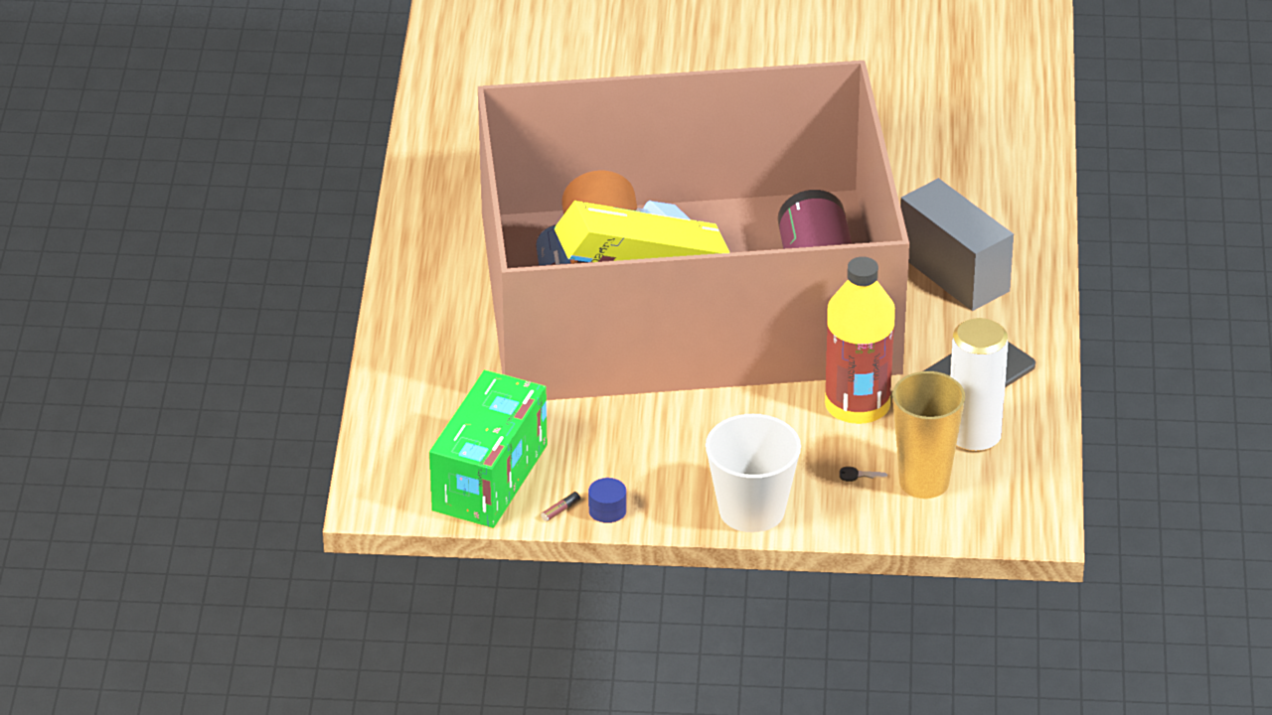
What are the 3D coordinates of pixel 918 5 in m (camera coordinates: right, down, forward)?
(0.314, -0.391, 4.949)

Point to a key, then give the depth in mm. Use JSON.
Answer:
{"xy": [856, 474], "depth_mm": 4361}

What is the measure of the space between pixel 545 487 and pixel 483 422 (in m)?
0.10

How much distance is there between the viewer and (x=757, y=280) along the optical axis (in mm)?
4377

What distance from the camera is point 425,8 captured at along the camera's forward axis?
4.95 metres

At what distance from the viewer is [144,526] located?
563.3cm

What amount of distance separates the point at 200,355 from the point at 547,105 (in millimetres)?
1413

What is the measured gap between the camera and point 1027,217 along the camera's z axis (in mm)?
4665

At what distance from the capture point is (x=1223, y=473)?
5.70 metres

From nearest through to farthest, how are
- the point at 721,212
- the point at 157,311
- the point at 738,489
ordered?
the point at 738,489, the point at 721,212, the point at 157,311

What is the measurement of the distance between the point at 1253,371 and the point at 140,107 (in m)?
1.61

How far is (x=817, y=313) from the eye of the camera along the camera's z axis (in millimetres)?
4412

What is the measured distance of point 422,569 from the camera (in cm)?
557.2

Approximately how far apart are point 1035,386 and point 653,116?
0.49 metres

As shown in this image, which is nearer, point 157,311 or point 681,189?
point 681,189

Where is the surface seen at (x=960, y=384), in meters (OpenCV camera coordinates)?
(0.312, 0.026, 4.294)

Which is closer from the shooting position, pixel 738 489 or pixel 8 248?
pixel 738 489

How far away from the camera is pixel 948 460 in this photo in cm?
431.1
